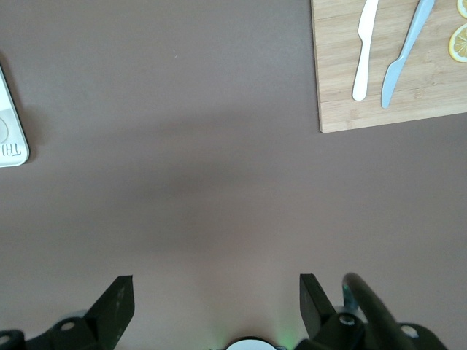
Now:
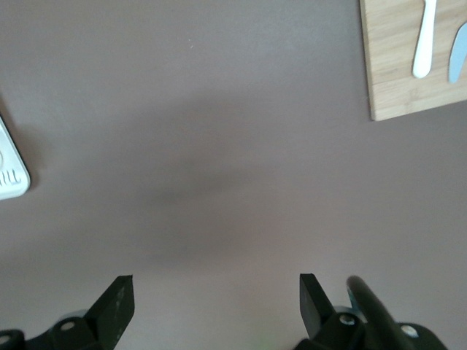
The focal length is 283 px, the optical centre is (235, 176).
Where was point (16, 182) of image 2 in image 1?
[17, 154]
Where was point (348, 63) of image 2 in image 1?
[302, 82]
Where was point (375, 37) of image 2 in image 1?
[323, 64]
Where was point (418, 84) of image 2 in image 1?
[357, 106]
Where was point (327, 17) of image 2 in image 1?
[286, 44]
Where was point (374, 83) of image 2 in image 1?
[322, 101]
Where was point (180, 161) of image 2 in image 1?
[158, 150]
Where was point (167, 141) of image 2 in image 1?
[149, 132]
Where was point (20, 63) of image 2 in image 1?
[33, 55]
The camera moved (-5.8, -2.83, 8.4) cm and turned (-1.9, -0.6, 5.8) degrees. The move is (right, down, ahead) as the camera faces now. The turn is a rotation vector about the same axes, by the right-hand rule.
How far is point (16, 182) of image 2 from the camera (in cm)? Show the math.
Same point in image 1: (17, 154)
Lens distortion: small
Corrected for the turn = (17, 154) rotated by (1.9, 0.6, -5.8) degrees = (20, 167)
Disparity in y = 167 - 182 = -15 px
Pixels from centre = 167 - 176 = -9 px
Depth = (focal length × move down - pixels from centre × move ahead) / disparity = (283 × (-2.83) - (-9) × 8.4) / (-15) = (-800.89 - (-75.6)) / (-15) = -725.29 / (-15) = 48.4 cm
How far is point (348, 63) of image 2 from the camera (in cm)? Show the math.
Same point in image 1: (302, 82)
Lens distortion: small
Corrected for the turn = (302, 82) rotated by (1.9, 0.6, -5.8) degrees = (295, 65)
Disparity in x = 295 - 348 = -53 px
Pixels from centre = 295 - 235 = 60 px
Depth = (focal length × move right - pixels from centre × move ahead) / disparity = (283 × (-5.8) - 60 × 8.4) / (-53) = (-1641.4 - 504) / (-53) = -2145.4 / (-53) = 40.5 cm
